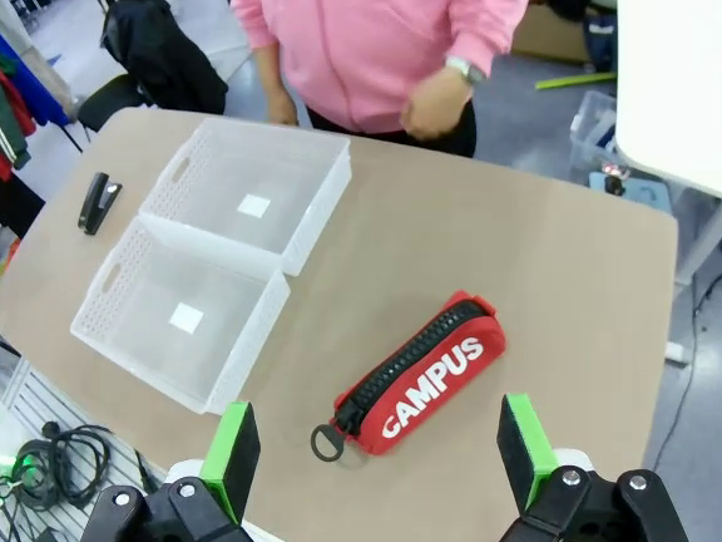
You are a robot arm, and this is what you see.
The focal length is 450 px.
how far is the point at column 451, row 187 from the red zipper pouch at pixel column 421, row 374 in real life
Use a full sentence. Taking depth into account, the red zipper pouch at pixel column 421, row 374 and the point at column 451, row 187 are 0.299 m apart.
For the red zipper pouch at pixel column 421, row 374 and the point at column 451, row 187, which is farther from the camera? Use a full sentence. Between the red zipper pouch at pixel column 421, row 374 and the point at column 451, row 187, the object deeper in the scene is the point at column 451, row 187.
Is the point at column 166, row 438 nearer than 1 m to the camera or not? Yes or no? yes
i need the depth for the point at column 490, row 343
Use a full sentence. In camera coordinates, the point at column 490, row 343 has a depth of 0.499 m.
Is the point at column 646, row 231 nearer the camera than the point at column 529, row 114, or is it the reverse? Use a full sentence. Of the point at column 646, row 231 and the point at column 529, row 114, the one in front from the camera's view is the point at column 646, row 231.
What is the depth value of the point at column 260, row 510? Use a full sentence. Looking through the camera, the point at column 260, row 510 is about 0.490 m away.
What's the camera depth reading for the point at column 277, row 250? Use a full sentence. The picture puts the point at column 277, row 250 at a depth of 0.661 m.
